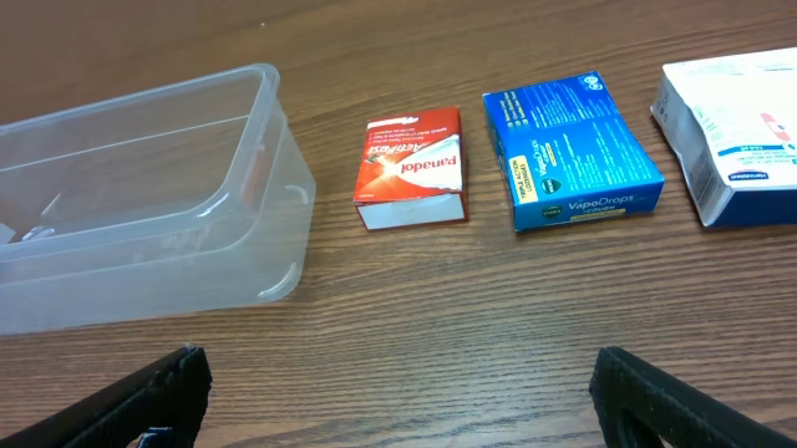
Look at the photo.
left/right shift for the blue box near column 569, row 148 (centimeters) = right 10.3
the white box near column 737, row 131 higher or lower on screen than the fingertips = higher
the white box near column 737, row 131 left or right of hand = right
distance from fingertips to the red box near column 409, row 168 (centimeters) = 18.8
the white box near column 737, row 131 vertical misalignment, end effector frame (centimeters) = up 2.8
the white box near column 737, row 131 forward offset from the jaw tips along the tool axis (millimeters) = 138
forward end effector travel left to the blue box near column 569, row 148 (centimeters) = 16.5
